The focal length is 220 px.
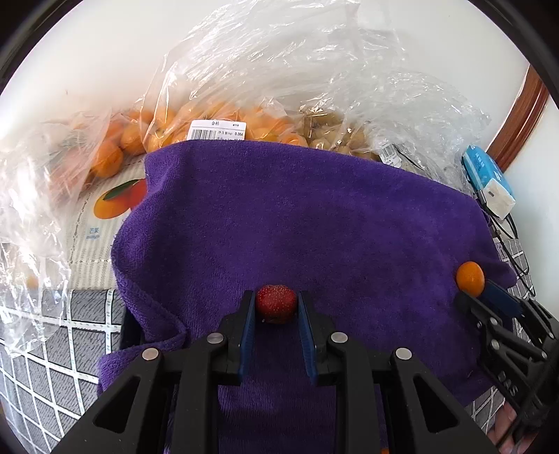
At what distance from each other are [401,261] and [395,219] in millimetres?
42

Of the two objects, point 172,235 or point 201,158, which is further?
point 201,158

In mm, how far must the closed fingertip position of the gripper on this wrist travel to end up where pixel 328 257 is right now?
48

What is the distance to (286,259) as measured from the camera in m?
0.144

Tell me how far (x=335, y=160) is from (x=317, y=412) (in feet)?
0.588

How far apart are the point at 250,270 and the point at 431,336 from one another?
150 millimetres

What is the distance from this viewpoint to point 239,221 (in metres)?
0.153

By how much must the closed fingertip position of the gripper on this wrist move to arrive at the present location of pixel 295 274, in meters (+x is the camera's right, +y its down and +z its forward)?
(0.013, -0.014, 0.009)

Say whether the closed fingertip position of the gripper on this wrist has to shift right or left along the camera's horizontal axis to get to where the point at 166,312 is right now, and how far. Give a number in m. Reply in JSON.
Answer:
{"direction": "left", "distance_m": 0.060}

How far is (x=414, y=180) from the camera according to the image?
0.168m

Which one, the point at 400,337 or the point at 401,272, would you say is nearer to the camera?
the point at 400,337

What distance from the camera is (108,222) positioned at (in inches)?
5.80

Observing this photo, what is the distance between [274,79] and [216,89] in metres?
0.060

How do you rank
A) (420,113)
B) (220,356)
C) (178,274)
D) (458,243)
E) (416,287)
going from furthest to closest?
(420,113) > (458,243) > (416,287) > (178,274) > (220,356)

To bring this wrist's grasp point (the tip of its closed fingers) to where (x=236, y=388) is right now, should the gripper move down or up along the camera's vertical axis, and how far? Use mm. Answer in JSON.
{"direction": "down", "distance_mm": 47}

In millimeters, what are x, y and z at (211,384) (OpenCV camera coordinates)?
(-20, 44, 54)

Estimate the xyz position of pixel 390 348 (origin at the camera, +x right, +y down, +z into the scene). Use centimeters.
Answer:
(7.9, 7.3, 12.0)

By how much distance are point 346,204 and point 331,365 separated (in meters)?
0.138

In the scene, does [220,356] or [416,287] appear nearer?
[220,356]

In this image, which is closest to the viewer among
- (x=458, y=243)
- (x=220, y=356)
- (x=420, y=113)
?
(x=220, y=356)

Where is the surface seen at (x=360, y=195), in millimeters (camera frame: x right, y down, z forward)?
(74, -41, 175)

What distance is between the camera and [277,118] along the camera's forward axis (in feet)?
0.593

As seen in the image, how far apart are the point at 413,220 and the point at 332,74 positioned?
0.179m

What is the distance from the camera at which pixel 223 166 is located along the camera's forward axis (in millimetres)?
152

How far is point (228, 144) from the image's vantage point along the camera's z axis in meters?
0.150

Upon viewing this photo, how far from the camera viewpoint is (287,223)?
6.21 inches

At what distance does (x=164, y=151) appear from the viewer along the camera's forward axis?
5.59 inches
